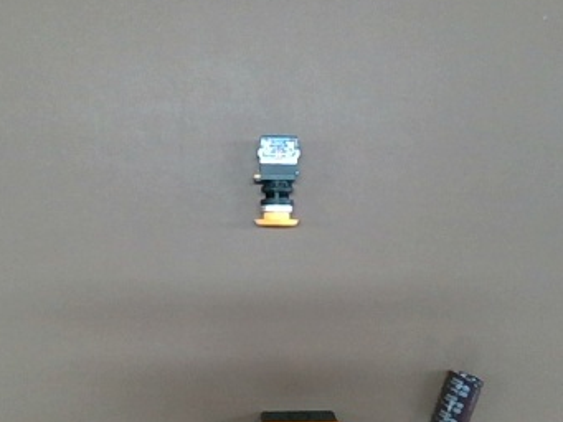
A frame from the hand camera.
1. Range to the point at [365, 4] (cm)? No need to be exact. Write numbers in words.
Sixty centimetres
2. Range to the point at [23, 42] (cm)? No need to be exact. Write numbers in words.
Fifty-eight centimetres
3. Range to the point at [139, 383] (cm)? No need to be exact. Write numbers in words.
Sixty centimetres
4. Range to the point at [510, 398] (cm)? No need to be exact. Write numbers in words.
Sixty-two centimetres
